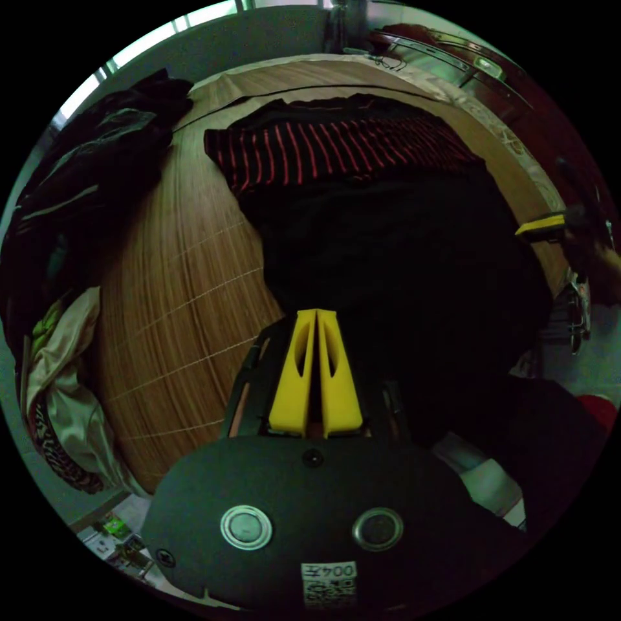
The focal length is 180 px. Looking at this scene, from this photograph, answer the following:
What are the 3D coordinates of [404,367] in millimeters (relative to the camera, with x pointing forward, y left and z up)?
(176, -98, -54)

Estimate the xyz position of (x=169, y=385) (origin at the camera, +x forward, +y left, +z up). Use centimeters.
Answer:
(17.8, 18.3, -8.8)

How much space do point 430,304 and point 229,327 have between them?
22.8 centimetres

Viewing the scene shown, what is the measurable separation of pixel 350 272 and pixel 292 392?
148 millimetres

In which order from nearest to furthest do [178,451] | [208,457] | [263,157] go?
[208,457] < [178,451] < [263,157]

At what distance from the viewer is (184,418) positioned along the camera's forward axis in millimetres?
172

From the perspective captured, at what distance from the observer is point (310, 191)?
7.66 inches

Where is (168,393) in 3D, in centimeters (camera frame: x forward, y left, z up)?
(17.6, 18.5, -9.9)

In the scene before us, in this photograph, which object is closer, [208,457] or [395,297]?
[208,457]

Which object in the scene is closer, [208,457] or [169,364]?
[208,457]

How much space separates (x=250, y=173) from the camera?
198mm

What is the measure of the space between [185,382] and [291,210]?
0.789ft

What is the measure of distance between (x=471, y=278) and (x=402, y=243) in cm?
11.6

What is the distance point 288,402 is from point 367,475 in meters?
0.04

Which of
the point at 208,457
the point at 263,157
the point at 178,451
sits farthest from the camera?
the point at 263,157

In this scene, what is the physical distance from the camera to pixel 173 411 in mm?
173

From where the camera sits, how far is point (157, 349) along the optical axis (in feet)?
0.60

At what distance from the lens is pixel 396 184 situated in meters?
0.20

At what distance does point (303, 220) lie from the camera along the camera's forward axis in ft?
0.62

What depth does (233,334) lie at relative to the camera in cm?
18.6

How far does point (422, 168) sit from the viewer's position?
0.21m

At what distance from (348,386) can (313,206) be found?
199 mm
